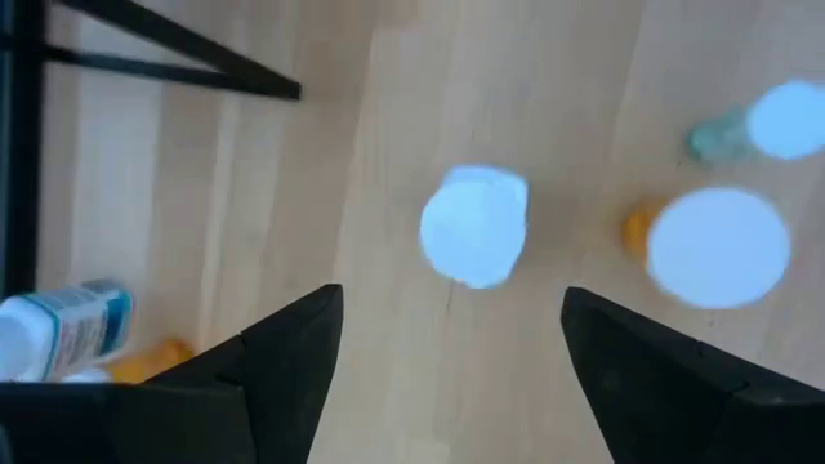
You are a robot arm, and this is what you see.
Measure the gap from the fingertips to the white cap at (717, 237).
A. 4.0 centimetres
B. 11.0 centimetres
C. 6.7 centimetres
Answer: B
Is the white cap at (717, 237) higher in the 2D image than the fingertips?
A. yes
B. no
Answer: A
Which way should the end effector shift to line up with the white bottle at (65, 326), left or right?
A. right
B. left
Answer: B
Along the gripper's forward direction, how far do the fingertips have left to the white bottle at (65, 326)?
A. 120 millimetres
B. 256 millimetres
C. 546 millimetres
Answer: A
